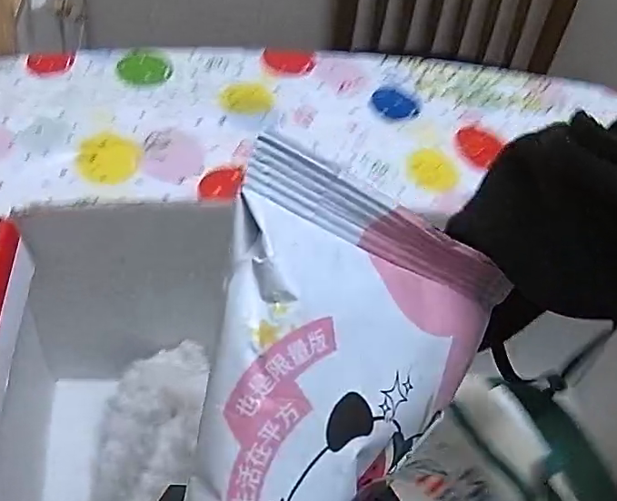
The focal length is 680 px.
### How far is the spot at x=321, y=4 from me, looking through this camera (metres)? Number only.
1.167

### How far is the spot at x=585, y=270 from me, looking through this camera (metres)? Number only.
0.127

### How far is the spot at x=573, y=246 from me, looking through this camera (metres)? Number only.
0.125

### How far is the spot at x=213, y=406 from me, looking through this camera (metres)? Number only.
0.097

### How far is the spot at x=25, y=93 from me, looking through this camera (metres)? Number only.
0.455

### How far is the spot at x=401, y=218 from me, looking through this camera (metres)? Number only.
0.116

